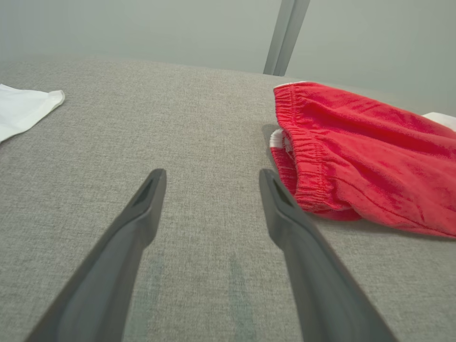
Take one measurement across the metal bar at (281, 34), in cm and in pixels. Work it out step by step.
Actual span ≈ 6.7 cm
Endpoints: (273, 32), (296, 39)
Span in the image = √((296 − 273)² + (39 − 32)²) = 24 px
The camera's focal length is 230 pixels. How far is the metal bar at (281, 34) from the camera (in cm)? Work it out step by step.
Distance from the camera = focal length × actual span ÷ span in the image = 230 × 6.7 ÷ 24 = 64.2 cm
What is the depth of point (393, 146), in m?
0.197
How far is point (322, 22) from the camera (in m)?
0.600
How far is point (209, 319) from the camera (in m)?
0.124
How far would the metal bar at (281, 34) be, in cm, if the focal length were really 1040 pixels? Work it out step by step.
Distance from the camera = focal length × actual span ÷ span in the image = 1040 × 6.7 ÷ 24 = 290.3 cm
